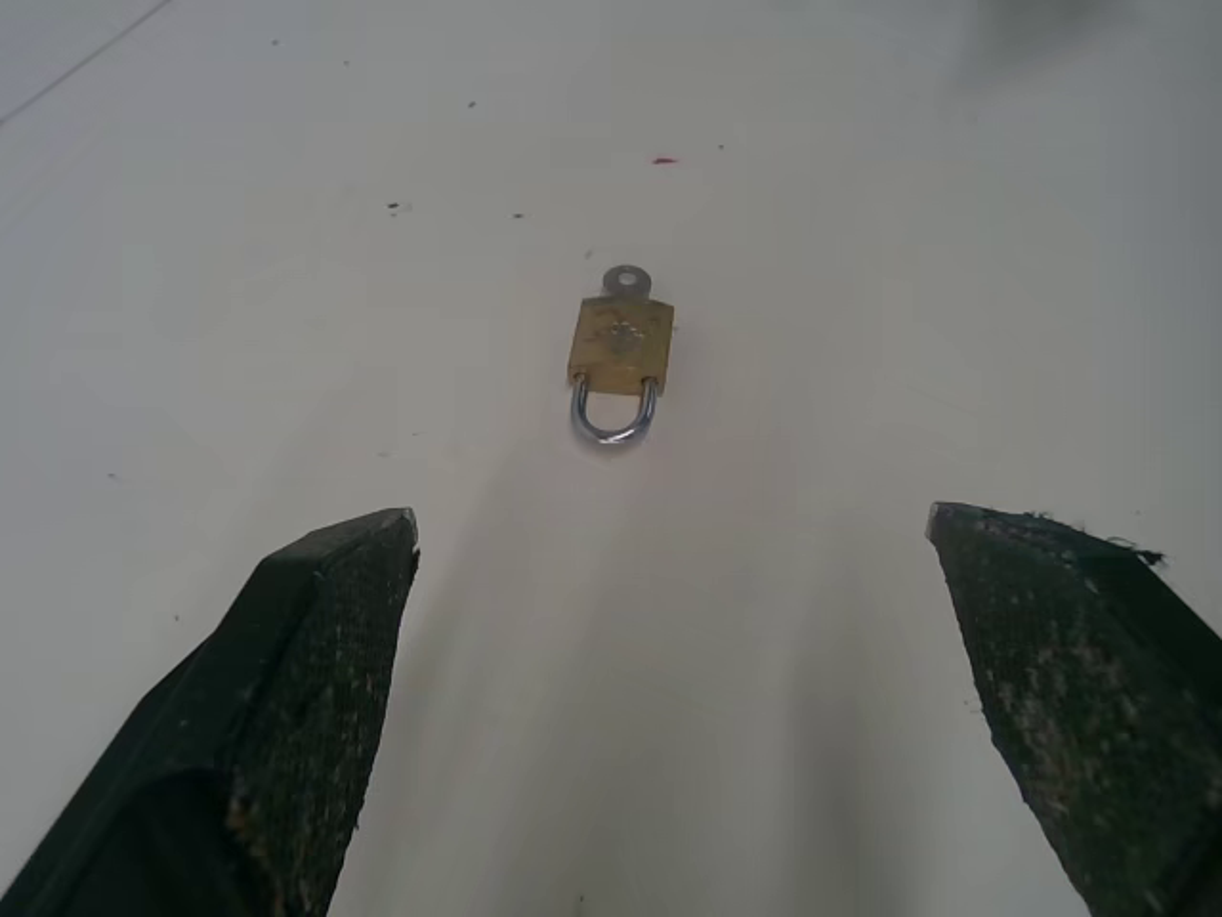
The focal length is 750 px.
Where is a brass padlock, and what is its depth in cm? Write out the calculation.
Location: (621, 339)
Edge pixels: (571, 349), (667, 362)
Apparent span = sqrt((667 - 571)^2 + (362 - 349)^2) = 97 px
True span: about 2.4 cm
Depth = focal length * true span / apparent span = 750 * 2.4 / 97 = 18.6 cm
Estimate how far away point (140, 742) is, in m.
0.06
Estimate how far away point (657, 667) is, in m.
0.15
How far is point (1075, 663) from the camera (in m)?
0.07
